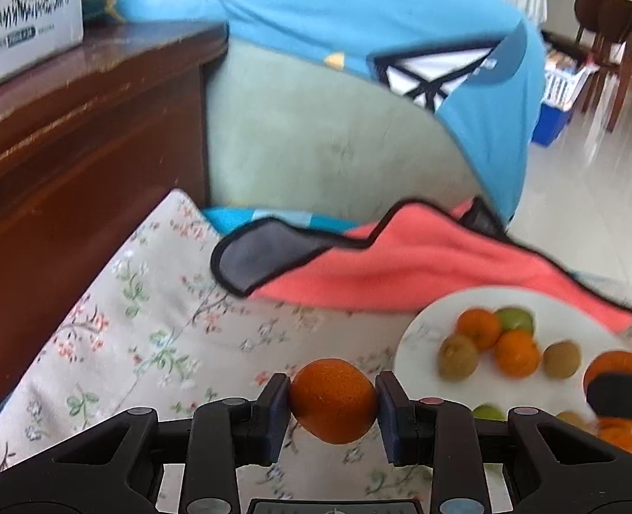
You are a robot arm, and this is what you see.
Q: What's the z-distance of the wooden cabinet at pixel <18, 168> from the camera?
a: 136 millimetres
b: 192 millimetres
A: b: 192 millimetres
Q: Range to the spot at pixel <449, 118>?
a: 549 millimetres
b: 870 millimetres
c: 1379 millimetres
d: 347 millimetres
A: d: 347 millimetres
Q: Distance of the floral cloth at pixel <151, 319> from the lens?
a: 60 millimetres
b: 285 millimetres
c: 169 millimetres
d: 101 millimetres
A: b: 285 millimetres
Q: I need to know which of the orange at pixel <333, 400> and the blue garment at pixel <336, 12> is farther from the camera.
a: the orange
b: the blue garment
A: b: the blue garment
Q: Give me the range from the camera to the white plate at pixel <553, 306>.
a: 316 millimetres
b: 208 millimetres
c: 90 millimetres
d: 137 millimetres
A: a: 316 millimetres
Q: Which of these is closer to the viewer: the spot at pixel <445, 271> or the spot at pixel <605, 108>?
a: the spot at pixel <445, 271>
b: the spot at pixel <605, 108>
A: a: the spot at pixel <445, 271>
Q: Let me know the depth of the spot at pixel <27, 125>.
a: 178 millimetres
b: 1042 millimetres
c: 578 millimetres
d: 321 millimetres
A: a: 178 millimetres
